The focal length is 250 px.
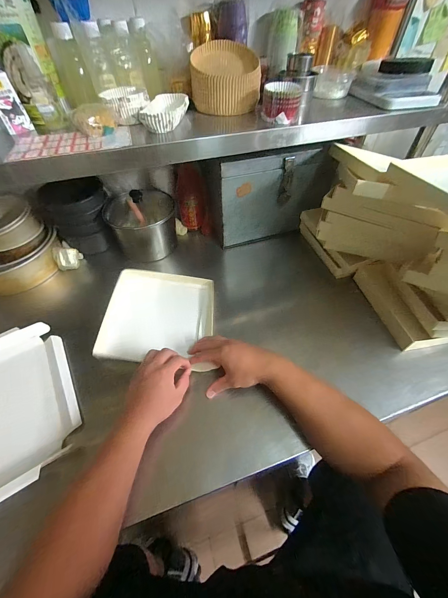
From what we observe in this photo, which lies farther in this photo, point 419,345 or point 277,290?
point 277,290

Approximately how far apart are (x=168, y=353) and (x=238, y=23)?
0.71 meters

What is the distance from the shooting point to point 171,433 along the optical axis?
1.517ft

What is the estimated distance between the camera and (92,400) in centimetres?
50.2

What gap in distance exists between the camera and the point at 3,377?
529mm

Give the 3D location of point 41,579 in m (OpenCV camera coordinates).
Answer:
(-0.209, 0.321, 0.290)

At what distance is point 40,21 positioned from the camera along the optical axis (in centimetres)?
48.4

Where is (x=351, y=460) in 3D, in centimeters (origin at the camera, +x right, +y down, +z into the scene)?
(20.1, 25.3, 38.8)

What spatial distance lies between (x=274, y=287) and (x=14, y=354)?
0.74 meters

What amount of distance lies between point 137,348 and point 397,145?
101.7 cm

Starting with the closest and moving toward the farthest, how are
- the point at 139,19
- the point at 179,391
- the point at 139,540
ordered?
the point at 179,391
the point at 139,19
the point at 139,540

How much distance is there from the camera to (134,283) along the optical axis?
23.22 inches

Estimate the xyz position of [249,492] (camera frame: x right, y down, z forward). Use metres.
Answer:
(0.101, 0.772, 0.997)

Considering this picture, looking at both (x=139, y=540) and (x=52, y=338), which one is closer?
(x=52, y=338)

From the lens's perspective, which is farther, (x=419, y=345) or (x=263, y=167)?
(x=263, y=167)

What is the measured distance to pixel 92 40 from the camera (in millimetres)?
471

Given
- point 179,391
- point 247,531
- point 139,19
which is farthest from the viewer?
point 247,531

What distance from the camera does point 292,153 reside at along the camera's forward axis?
0.60m

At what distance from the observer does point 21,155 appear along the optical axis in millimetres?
431

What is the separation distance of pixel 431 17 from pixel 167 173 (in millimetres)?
858

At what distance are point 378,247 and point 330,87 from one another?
0.42 m

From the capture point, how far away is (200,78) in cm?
52.6

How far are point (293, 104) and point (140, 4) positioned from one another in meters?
0.39
